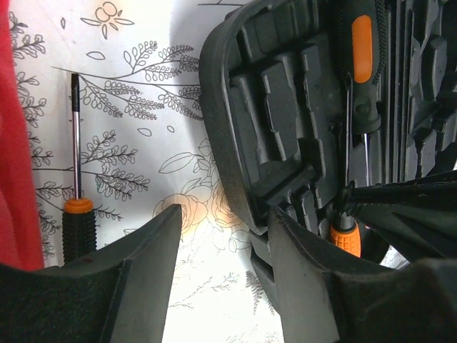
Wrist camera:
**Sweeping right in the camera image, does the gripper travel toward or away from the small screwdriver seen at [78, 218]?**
away from

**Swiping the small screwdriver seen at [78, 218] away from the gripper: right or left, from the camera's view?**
left

